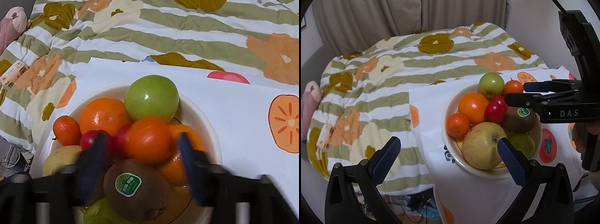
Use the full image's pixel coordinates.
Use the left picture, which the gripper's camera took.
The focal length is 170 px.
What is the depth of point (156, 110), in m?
0.150
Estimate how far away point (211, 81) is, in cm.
22.6
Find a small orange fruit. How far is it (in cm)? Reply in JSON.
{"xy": [148, 139], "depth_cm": 12.1}
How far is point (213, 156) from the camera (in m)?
0.140
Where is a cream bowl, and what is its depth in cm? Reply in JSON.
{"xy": [209, 136], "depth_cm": 15.1}
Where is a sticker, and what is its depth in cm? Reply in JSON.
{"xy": [128, 184], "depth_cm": 11.1}
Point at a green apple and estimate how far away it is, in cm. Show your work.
Position in the image: (151, 97)
Endpoints: (124, 97), (179, 98)
Size in the image = √((179 − 124)² + (98 − 97)²) = 55 px
Actual size ≈ 5.3 cm
Distance = focal length × actual size / size in the image = 170 × 5.3 / 55 = 16.4 cm
